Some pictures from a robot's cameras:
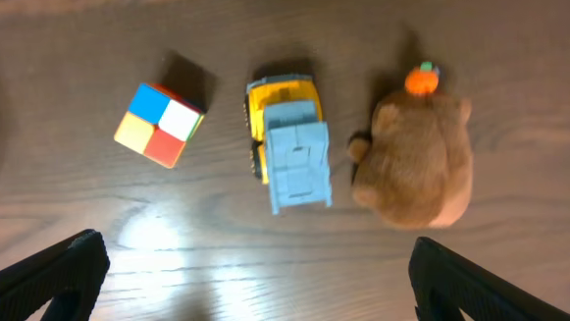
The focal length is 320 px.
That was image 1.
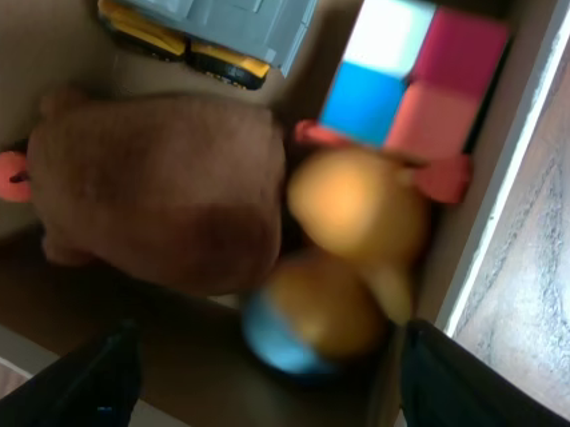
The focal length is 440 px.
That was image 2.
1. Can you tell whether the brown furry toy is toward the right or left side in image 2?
left
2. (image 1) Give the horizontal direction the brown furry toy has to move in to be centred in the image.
left
